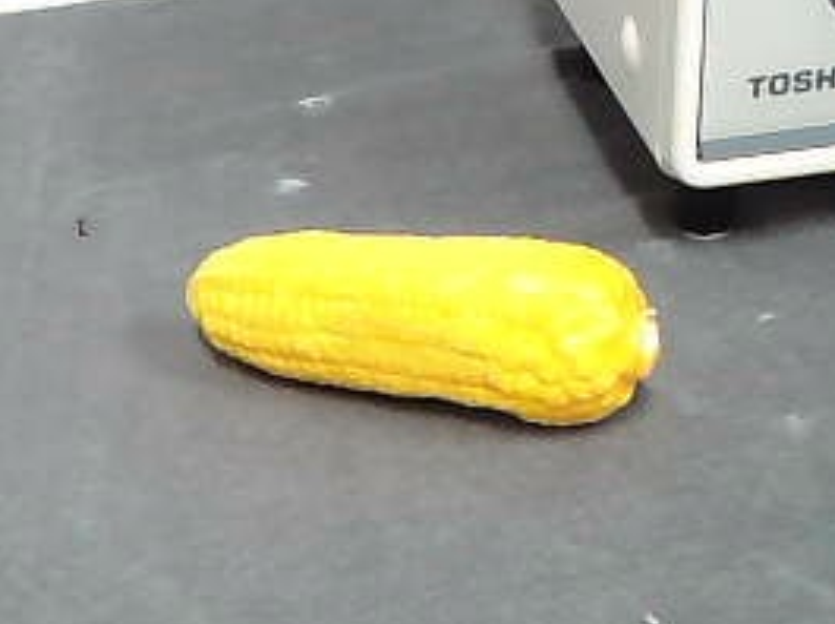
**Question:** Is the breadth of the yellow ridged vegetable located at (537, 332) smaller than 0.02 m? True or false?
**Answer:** false

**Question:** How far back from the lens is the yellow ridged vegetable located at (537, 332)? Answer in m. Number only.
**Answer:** 0.350

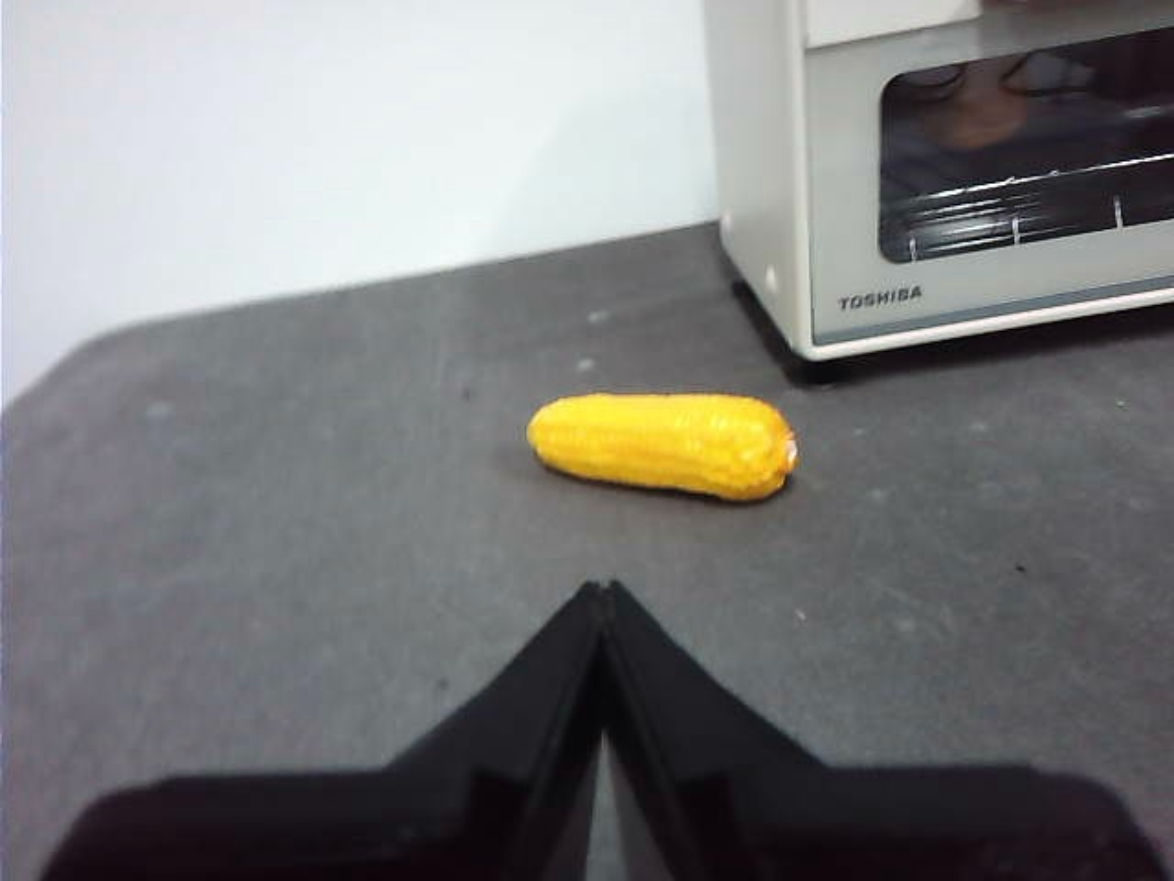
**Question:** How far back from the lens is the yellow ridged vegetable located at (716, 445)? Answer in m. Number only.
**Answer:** 0.358

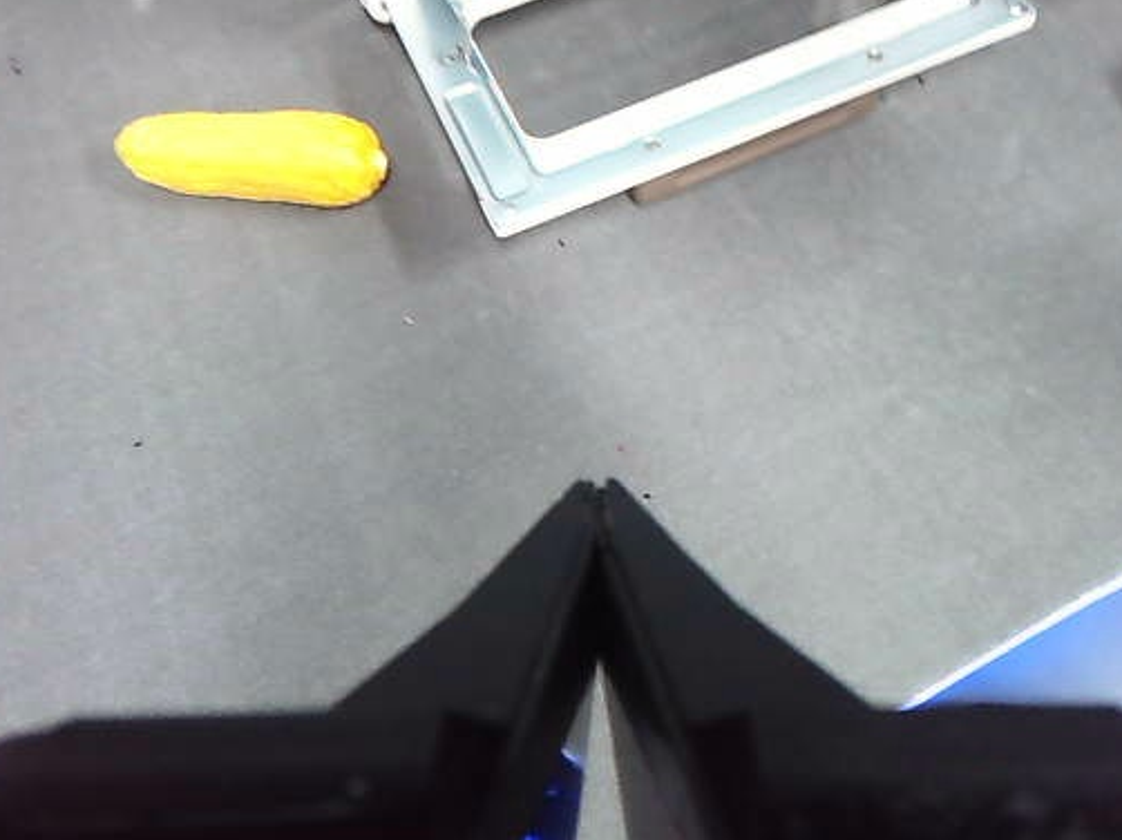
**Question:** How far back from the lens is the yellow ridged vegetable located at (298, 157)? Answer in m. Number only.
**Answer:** 0.489

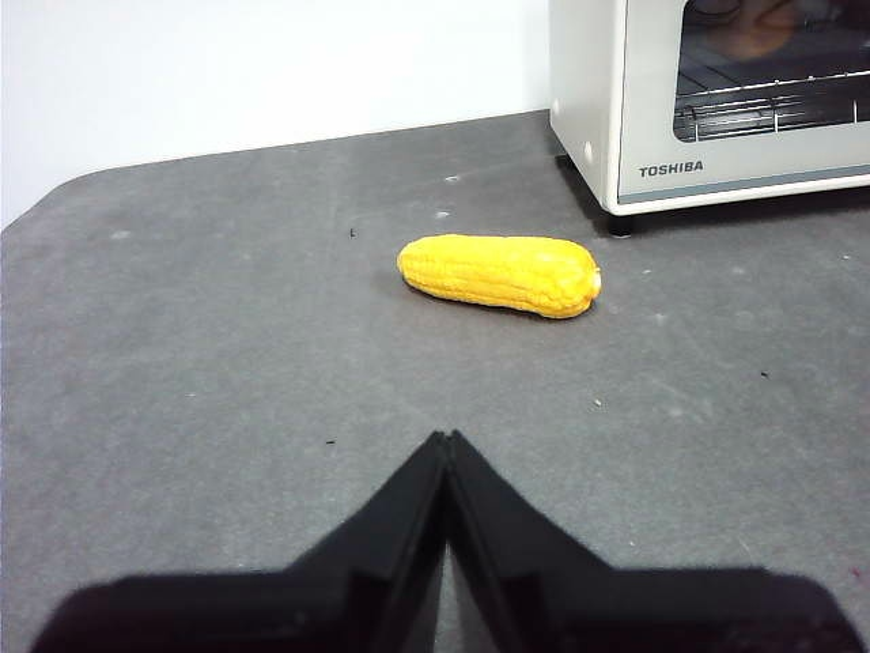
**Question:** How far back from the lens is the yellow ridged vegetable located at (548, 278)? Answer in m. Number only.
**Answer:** 0.350

